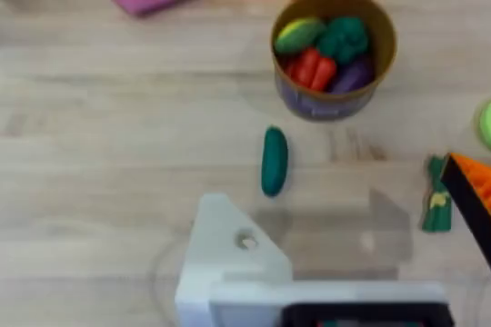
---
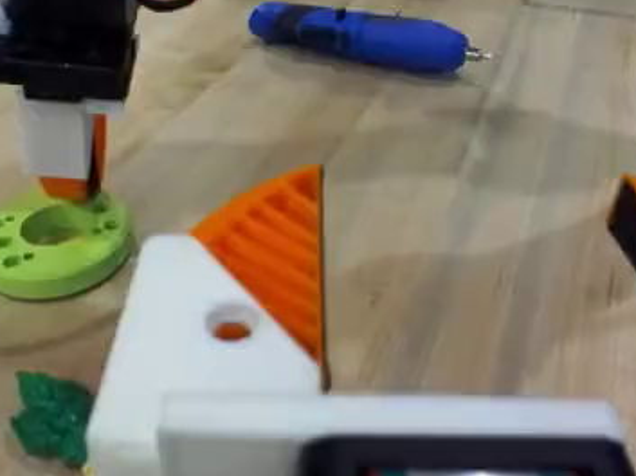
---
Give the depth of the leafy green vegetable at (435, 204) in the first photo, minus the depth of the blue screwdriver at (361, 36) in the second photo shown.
-0.184 m
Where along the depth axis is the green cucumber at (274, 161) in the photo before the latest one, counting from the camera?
0.407 m
